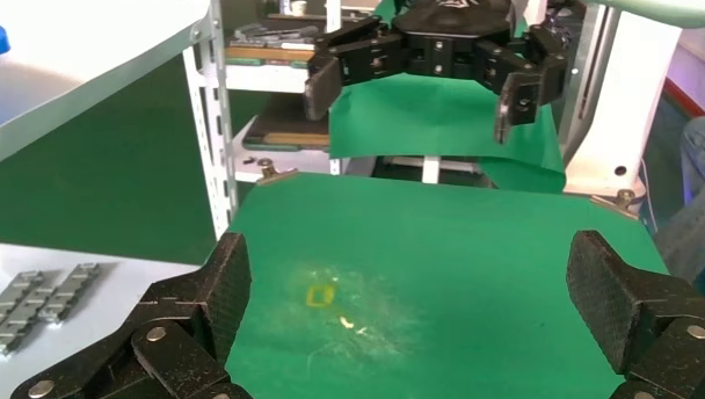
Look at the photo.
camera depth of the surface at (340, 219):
72cm
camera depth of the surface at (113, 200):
223cm
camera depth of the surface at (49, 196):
225cm
